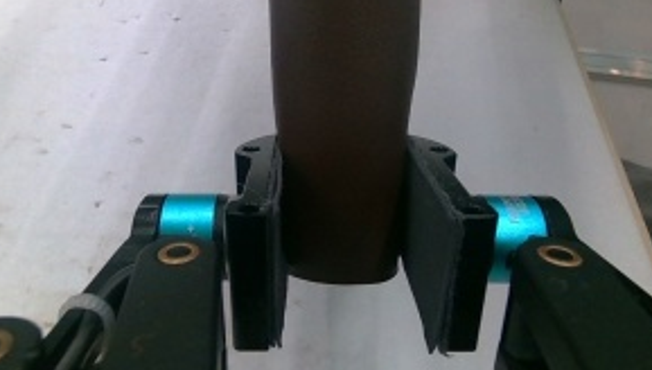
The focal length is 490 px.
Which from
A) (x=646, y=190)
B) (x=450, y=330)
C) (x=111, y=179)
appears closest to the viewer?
(x=450, y=330)

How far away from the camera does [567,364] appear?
60mm

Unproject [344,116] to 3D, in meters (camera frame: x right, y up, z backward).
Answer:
(0.003, 0.013, -0.092)

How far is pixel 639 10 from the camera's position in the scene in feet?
4.43

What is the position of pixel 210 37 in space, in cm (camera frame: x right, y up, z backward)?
(-5.7, 7.2, -23.5)

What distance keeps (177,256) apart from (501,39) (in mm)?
217

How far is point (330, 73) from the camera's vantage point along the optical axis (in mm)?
90

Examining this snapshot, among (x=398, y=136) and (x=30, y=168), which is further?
(x=30, y=168)

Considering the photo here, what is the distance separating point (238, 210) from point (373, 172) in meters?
0.03

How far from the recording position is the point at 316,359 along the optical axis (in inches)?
5.94

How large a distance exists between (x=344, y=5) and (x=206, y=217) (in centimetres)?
4.4

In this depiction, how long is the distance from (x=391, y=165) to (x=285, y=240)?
0.086 ft

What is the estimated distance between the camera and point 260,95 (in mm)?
213

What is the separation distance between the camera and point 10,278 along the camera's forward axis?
160 mm

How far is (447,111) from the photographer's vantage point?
0.21 meters

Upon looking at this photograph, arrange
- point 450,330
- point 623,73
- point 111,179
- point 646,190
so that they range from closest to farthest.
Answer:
point 450,330
point 111,179
point 646,190
point 623,73

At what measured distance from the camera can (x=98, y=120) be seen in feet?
0.66

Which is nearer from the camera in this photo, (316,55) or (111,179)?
(316,55)

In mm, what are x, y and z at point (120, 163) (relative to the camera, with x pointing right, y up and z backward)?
(-82, 9, -189)

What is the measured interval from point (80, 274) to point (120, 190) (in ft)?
0.11

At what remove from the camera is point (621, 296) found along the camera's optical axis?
0.07 meters

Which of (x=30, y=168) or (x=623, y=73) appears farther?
(x=623, y=73)

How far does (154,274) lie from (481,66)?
20.1 centimetres
